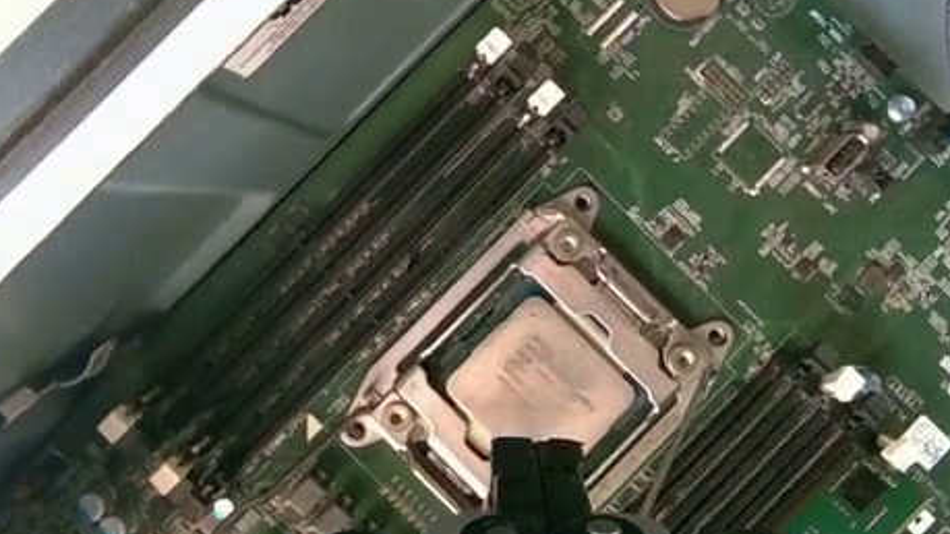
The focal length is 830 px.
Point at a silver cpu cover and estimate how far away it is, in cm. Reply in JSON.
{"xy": [547, 342], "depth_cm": 23.3}
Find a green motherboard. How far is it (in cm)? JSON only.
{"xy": [787, 193], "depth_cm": 24.4}
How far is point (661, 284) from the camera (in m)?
0.242
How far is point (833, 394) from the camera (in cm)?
22.6
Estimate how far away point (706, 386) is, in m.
0.238
